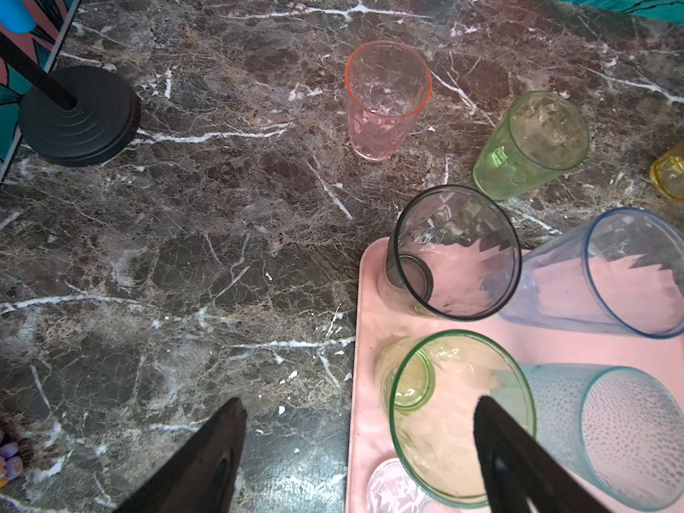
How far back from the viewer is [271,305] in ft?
1.003

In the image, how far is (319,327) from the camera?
303 mm

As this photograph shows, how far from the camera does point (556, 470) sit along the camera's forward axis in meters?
0.063

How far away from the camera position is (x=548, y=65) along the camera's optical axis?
396mm

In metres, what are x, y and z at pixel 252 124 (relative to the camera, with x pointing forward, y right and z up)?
(0.351, -0.107, 0.149)

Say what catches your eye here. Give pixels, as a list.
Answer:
- smoky grey glass [452, 253]

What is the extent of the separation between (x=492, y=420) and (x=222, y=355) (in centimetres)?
26.9

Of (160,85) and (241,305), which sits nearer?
(241,305)

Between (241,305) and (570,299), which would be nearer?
(570,299)

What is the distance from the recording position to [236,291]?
307 mm

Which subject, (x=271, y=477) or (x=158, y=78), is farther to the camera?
(x=158, y=78)

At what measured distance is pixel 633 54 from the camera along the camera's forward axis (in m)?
0.409

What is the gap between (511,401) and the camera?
0.556ft

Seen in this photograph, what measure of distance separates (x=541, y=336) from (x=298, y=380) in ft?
0.862

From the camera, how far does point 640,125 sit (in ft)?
1.247

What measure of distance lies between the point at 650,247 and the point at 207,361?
0.377 m

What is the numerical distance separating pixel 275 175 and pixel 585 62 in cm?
47.8

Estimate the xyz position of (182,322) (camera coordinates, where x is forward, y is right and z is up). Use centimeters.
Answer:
(29.9, -15.8, -6.1)
